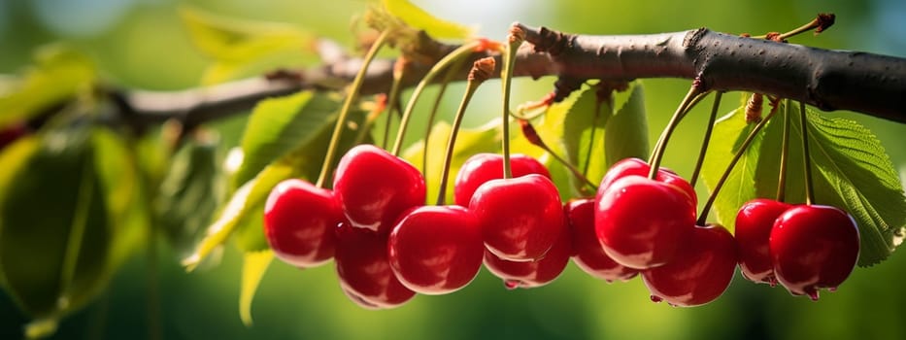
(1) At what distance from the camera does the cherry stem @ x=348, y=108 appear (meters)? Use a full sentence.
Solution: Looking through the camera, the cherry stem @ x=348, y=108 is about 0.347 meters away.
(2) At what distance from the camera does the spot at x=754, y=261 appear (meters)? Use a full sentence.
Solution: Looking through the camera, the spot at x=754, y=261 is about 0.292 meters away.
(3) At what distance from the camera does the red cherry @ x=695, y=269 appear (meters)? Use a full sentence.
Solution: Looking through the camera, the red cherry @ x=695, y=269 is about 0.290 meters away.
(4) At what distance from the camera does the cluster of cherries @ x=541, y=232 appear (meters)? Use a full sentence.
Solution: Looking through the camera, the cluster of cherries @ x=541, y=232 is about 0.292 meters away.
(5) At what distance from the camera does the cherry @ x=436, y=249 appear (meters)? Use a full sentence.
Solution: Looking through the camera, the cherry @ x=436, y=249 is about 0.296 meters away.
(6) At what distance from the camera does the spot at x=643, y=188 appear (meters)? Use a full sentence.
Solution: Looking through the camera, the spot at x=643, y=188 is about 0.282 meters away.
